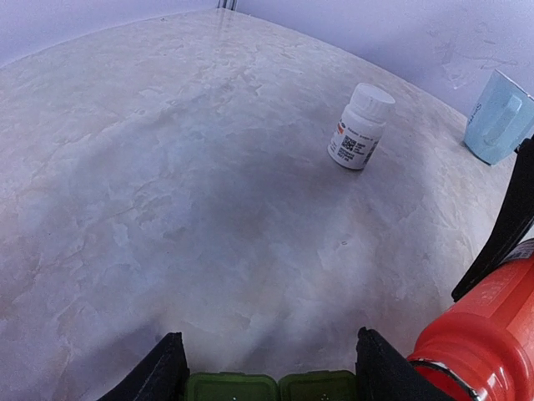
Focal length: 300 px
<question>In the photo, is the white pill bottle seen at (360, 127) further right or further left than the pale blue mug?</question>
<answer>Left</answer>
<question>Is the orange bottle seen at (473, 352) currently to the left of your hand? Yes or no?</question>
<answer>No</answer>
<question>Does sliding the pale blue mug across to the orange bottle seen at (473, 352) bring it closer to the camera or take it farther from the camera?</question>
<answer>Closer</answer>
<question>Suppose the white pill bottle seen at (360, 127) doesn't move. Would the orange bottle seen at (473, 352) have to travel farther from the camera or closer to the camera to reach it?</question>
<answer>Farther</answer>
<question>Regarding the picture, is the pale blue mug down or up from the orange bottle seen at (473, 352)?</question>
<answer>Up</answer>
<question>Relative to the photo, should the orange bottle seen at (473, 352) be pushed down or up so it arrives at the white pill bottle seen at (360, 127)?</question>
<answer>Up</answer>
